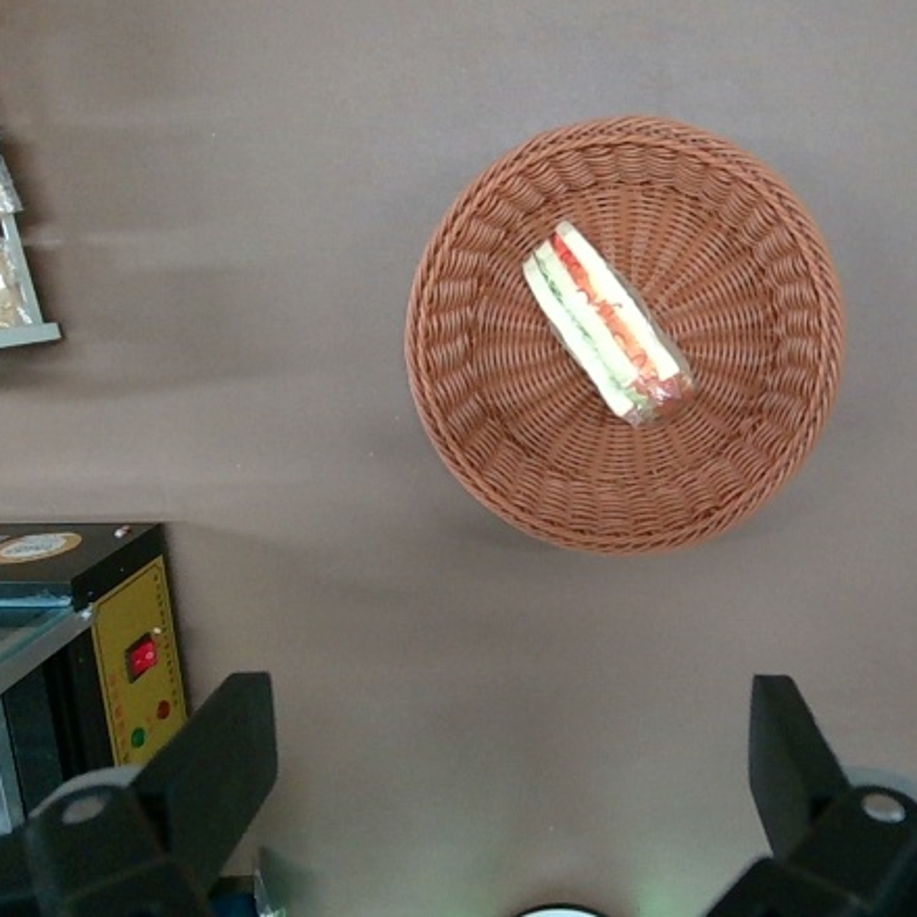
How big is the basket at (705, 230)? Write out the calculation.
Real span ≈ 29.1 cm
Opposite edges: (407, 334), (843, 334)
Span in the image = 843 − 407 = 436 px
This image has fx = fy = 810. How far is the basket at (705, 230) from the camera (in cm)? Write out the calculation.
Depth = focal length × real span ÷ span in the image = 810 × 29.1 ÷ 436 = 54.1 cm
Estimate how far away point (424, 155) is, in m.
0.572
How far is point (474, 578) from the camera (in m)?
0.642
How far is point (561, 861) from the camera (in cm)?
69.6
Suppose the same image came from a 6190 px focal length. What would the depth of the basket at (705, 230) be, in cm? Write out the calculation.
Depth = focal length × real span ÷ span in the image = 6190 × 29.1 ÷ 436 = 413.1 cm
